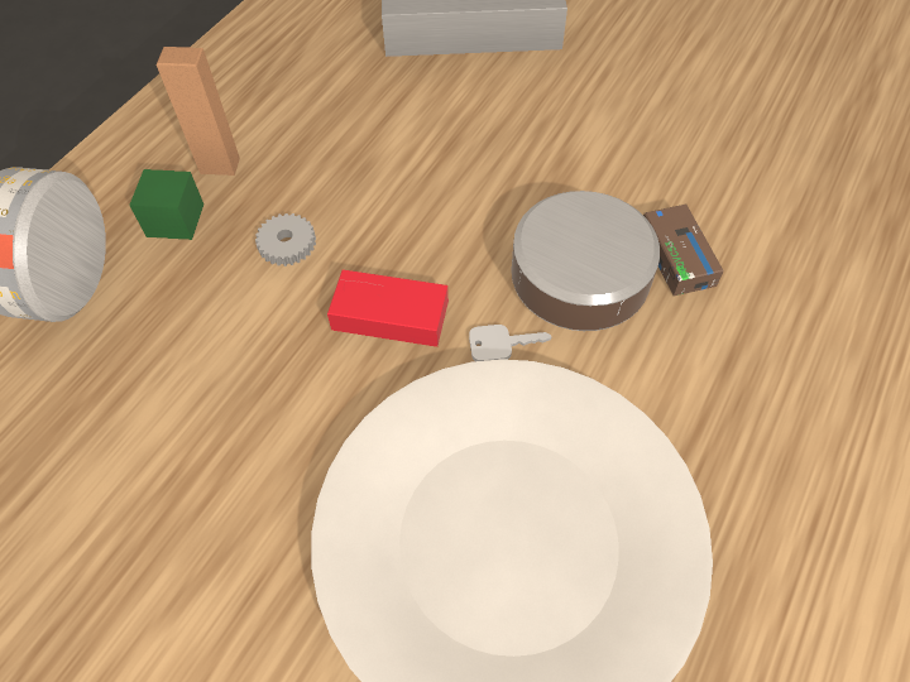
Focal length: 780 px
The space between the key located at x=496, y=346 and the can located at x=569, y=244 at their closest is 0.7 centimeters.
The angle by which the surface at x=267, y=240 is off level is 0°.
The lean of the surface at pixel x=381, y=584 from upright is 68°.
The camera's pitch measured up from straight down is 32°.
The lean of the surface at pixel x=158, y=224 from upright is 0°.
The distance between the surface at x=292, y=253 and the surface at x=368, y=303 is 6.9 centimeters.
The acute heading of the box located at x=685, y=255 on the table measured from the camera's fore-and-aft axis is 14°.
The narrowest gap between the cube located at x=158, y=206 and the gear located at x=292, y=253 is 4.3 centimeters.
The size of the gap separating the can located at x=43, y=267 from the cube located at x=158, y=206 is 1.6 centimeters.
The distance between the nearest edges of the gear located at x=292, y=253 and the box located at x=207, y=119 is 5.4 centimeters.
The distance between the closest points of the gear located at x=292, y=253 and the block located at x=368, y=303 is 3.5 centimeters.
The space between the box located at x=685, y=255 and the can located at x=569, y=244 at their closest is 0.7 centimeters.
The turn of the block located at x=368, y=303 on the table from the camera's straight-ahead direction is 78°.
